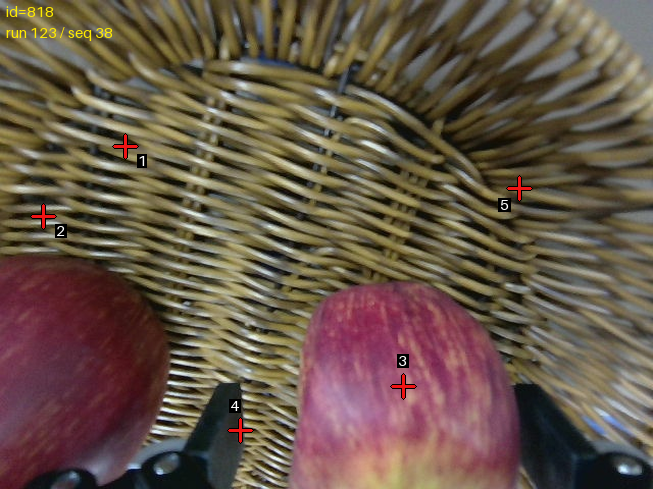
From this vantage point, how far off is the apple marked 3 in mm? around 110 mm
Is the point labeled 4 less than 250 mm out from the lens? yes
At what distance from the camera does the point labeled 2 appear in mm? around 156 mm
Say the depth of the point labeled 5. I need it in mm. around 134 mm
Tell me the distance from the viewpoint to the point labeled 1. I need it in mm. around 144 mm
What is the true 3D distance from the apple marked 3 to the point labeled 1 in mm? around 106 mm
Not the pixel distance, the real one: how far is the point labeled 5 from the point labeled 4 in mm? around 104 mm
